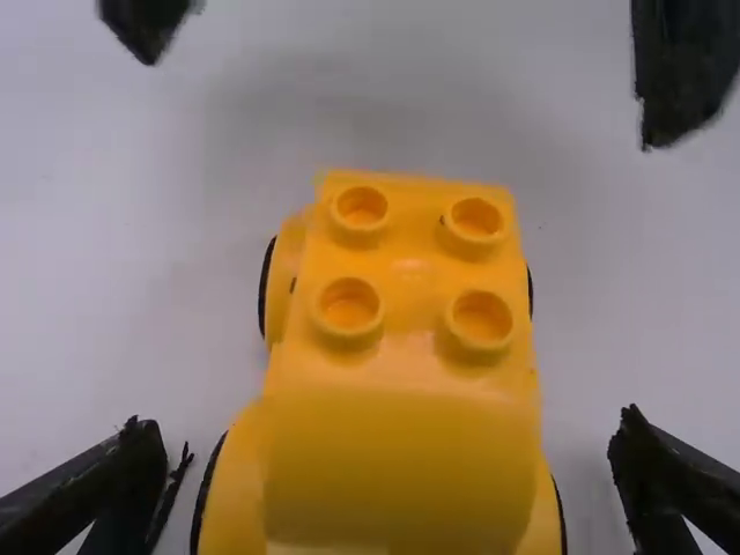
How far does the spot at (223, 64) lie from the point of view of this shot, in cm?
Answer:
18.9 centimeters
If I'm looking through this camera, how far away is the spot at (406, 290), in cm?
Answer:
6.6 centimeters
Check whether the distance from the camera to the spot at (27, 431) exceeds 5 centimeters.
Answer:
yes
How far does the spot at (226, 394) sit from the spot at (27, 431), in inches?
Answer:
1.7 inches
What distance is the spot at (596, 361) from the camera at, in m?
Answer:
0.124 meters
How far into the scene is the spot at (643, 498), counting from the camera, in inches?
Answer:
3.3 inches
